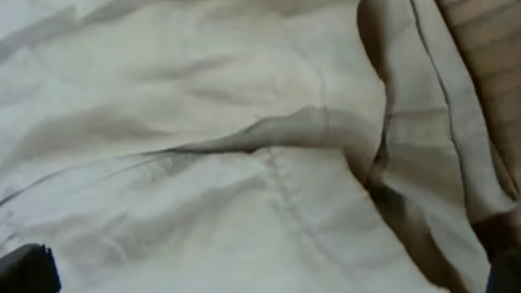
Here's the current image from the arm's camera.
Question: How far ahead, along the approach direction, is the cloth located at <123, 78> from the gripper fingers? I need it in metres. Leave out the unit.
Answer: 0.148

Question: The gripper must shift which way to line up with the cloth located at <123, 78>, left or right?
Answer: left

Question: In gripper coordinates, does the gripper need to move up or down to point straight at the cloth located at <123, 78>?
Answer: down

